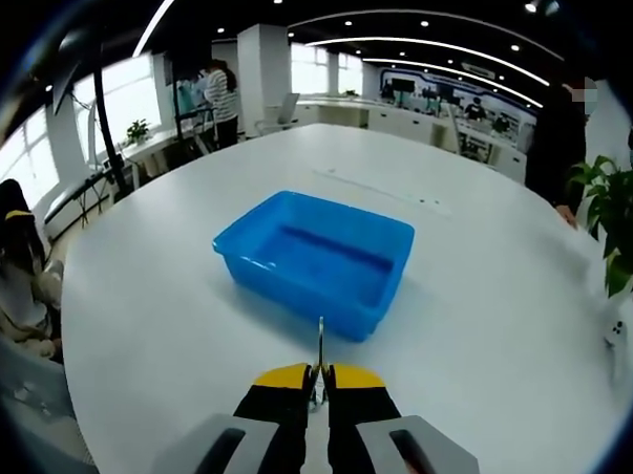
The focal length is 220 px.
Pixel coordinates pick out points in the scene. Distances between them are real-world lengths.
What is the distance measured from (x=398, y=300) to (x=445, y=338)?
0.062m

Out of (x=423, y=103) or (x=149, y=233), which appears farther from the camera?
(x=423, y=103)

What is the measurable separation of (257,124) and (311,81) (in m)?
3.347

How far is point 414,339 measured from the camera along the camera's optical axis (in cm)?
16.9

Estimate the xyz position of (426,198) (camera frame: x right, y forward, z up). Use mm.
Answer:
(205, 376, 75)

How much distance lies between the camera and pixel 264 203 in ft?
0.831

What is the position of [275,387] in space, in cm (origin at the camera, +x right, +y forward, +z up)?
(-1.6, 7.0, -5.8)

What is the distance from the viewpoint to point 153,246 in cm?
28.0

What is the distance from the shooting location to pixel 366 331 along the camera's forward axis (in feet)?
0.523

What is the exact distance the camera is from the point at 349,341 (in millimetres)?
172

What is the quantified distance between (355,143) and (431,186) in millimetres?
345

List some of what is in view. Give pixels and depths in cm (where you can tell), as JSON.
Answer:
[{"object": "white table", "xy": [157, 304], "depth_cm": 19.7}, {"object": "person", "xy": [553, 130]}, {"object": "leafy plant", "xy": [614, 223]}, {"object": "container", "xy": [315, 254], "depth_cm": 25.3}, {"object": "tweezers", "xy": [321, 345]}]

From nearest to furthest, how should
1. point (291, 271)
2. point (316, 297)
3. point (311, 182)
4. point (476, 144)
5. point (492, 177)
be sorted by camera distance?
point (316, 297)
point (291, 271)
point (311, 182)
point (492, 177)
point (476, 144)

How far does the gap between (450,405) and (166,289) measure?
0.313m

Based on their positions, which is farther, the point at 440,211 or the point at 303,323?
the point at 440,211

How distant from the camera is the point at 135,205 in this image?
416mm

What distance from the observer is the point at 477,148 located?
3208 millimetres

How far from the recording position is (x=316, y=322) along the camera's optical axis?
18.6 centimetres
